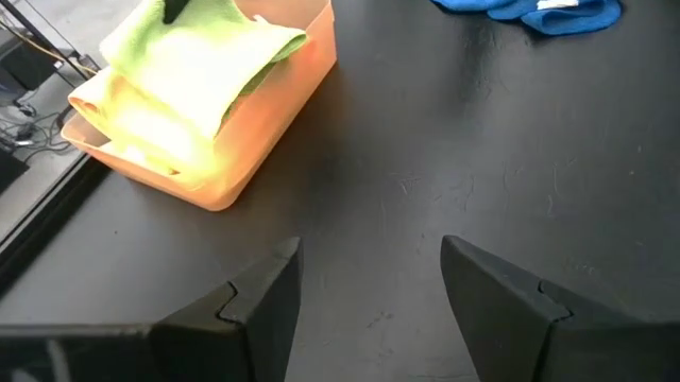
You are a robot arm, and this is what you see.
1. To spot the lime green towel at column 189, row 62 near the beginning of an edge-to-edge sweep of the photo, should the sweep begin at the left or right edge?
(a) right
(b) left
(b)
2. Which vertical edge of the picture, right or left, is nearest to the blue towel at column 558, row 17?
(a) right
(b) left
(a)
